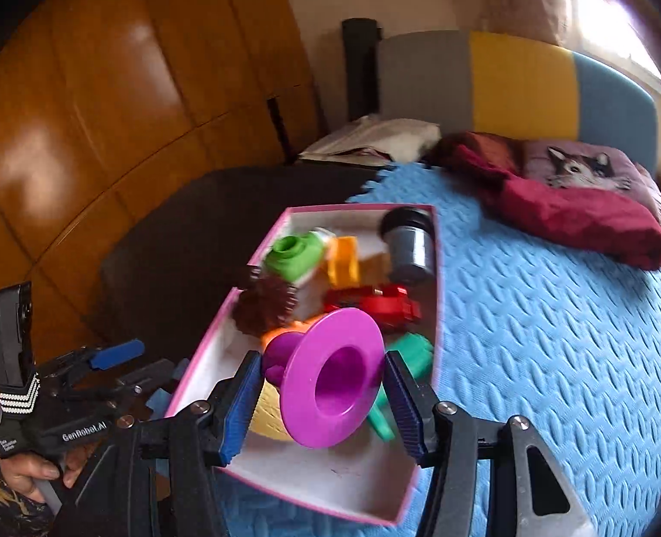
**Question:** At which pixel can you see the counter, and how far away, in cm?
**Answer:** I can't tell, because I don't see any counter.

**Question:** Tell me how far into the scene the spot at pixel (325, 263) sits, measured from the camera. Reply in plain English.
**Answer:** Close to 26.1 cm.

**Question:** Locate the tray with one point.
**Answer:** (190, 385)

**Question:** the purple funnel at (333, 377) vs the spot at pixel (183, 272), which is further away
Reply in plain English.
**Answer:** I'd go with the spot at pixel (183, 272).

